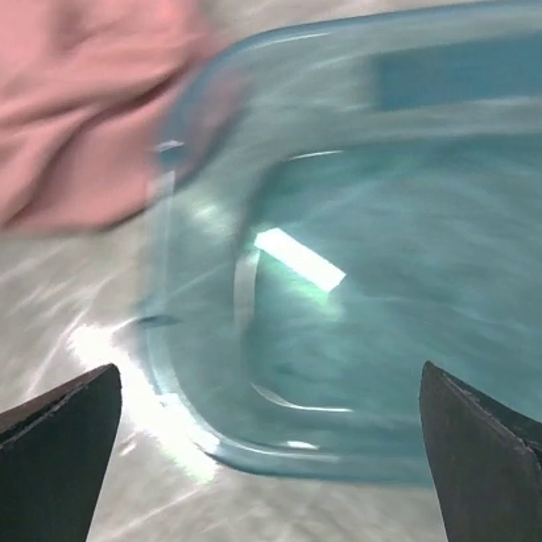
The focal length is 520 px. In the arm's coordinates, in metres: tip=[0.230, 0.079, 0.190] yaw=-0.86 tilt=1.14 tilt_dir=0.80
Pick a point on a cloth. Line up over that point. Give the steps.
Cloth: at (66, 85)
Where the gripper would land: (336, 417)
Error right in the image: about -0.167 m
Error up in the image: about 0.214 m
Image right, in the arm's axes = (cos(yaw), sin(yaw)) = (cos(-0.86), sin(-0.86)) = (0.652, -0.758)
Image up, in the arm's axes = (-sin(yaw), cos(yaw)) = (0.758, 0.652)
Move = error right * image right + error up * image up = -0.167 * (0.652, -0.758) + 0.214 * (0.758, 0.652) = (0.053, 0.266) m
New position = tip + move = (0.230, 0.079) + (0.053, 0.266) = (0.283, 0.345) m
Distance to move = sqrt(0.053^2 + 0.266^2) = 0.271 m
Lined up before the move (within 0.02 m)? 0.271 >= 0.02, so no
